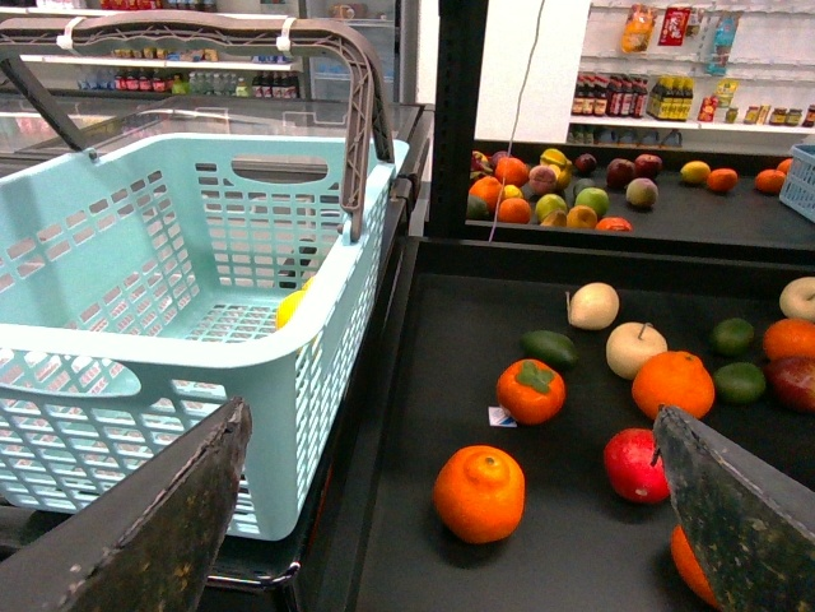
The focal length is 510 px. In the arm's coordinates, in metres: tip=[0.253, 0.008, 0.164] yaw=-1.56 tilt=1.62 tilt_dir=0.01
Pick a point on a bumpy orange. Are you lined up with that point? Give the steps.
Bumpy orange: at (480, 492)
Spot straight below the gripper: below the image
Offset right in the image ≈ 0.073 m
Offset up in the image ≈ 0.268 m
Image right, in the arm's axes = (cos(yaw), sin(yaw)) = (cos(-1.56), sin(-1.56)) = (0.011, -1.000)
Image up, in the arm's axes = (-sin(yaw), cos(yaw)) = (1.000, 0.011)
Move = offset right * image right + offset up * image up = 0.073 * (0.011, -1.000) + 0.268 * (1.000, 0.011) = (0.269, -0.070) m
Goal = tip + move = (0.253, 0.008) + (0.269, -0.070) = (0.522, -0.062) m
Length of the move = sqrt(0.269^2 + (-0.070)^2) = 0.278 m
Lined up (within 0.02 m)? 0.278 >= 0.02, so no
